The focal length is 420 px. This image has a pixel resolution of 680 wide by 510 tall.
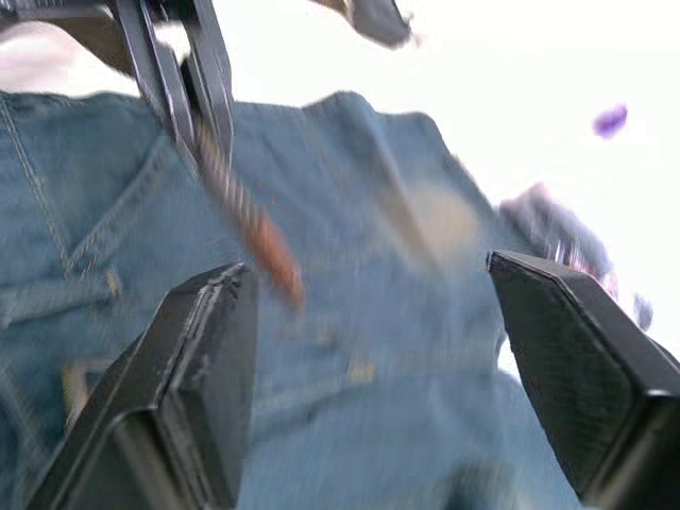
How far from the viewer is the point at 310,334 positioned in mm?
251

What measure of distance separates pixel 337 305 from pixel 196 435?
218 millimetres

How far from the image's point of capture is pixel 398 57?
606 mm

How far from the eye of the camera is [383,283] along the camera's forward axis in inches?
12.50

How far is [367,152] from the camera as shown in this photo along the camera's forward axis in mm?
404

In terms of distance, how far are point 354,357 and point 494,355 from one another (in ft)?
0.476

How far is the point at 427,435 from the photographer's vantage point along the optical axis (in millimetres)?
257

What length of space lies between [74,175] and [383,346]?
207 millimetres

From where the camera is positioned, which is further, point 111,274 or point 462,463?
point 462,463

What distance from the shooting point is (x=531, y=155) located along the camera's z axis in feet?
1.649

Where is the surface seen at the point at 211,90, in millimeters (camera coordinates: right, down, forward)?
(-52, -66, 167)

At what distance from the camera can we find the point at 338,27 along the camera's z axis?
0.544 m

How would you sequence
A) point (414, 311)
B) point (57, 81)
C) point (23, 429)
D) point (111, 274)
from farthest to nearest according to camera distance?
1. point (414, 311)
2. point (57, 81)
3. point (111, 274)
4. point (23, 429)

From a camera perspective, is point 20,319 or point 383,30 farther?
point 383,30

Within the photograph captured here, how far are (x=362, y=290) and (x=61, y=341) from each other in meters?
0.185

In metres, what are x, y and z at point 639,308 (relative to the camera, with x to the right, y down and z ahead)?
(0.353, 0.066, 0.482)

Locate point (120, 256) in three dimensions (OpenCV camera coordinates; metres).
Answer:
(-0.111, 0.002, 0.209)

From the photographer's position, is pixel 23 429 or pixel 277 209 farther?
pixel 277 209

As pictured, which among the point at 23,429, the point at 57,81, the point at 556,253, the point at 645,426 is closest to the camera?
the point at 645,426

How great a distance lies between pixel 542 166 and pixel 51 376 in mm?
531

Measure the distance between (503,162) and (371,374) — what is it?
0.357 metres

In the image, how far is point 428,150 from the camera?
0.483 m

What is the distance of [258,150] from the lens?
0.315 metres
